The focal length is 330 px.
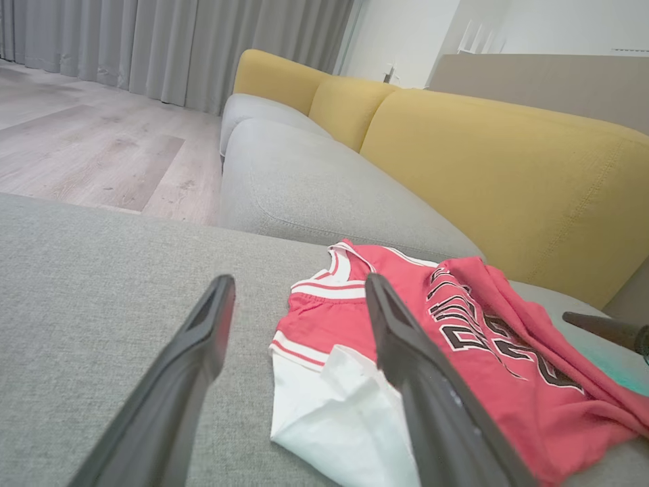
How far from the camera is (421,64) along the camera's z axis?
1.867 meters

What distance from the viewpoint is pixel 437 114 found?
115.2 cm

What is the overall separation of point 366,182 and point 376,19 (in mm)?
2309

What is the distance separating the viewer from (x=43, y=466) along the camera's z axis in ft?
0.384

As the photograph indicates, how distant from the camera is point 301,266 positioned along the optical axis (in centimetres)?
34.1

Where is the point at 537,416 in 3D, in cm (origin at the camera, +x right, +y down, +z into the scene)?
(14.6, 11.9, 22.8)

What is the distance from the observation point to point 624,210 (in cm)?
67.3

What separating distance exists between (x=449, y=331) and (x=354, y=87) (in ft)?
6.026

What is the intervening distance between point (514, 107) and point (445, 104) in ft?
0.871

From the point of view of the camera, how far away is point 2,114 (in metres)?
1.461

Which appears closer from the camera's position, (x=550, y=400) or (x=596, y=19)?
(x=550, y=400)

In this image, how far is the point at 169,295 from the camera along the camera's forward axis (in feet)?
0.752

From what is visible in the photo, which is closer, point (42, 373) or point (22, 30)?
point (42, 373)

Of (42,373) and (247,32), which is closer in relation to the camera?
(42,373)

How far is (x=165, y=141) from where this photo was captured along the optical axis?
1.912m

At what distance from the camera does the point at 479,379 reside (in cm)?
23.2

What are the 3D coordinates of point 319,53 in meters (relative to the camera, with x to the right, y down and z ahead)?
(-0.052, -1.867, 3.306)

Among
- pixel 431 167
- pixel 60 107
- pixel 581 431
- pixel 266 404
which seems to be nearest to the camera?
pixel 266 404

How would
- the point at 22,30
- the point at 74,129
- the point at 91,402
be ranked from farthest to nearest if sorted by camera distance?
1. the point at 22,30
2. the point at 74,129
3. the point at 91,402

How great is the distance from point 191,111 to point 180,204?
2220 mm

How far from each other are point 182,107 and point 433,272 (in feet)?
11.177

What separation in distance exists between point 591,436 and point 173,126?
2.615 m

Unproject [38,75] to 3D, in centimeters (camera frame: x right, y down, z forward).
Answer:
(-230.8, -137.0, 246.7)
